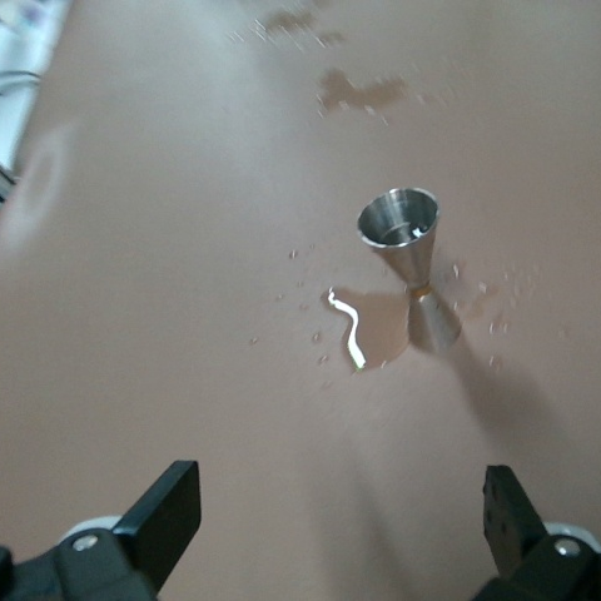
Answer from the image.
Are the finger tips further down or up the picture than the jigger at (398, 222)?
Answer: In the picture, the finger tips appear further down.
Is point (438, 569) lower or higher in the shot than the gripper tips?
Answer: In the shot, point (438, 569) appears lower than the gripper tips.
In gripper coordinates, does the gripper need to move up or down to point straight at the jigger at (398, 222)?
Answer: The gripper should go up.
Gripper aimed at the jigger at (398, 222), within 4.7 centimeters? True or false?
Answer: False.
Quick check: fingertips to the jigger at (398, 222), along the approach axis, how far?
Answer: Something like 5.7 inches.
